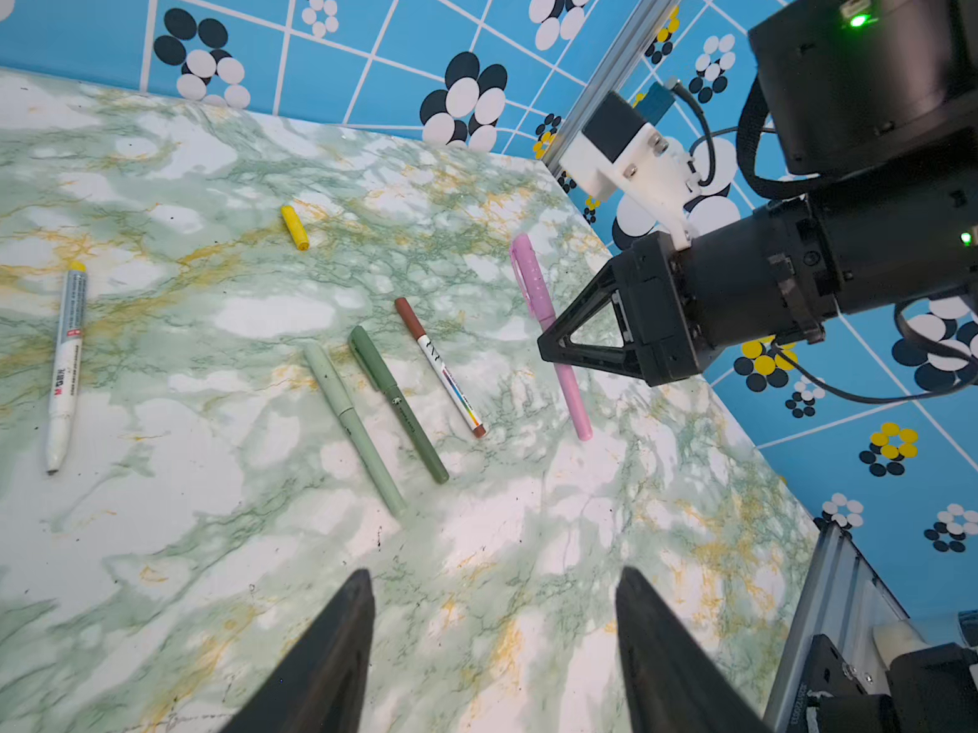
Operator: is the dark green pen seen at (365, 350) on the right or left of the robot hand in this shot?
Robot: left
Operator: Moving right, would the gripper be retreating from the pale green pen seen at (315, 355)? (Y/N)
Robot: Y.
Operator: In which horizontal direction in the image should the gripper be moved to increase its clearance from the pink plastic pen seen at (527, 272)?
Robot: left
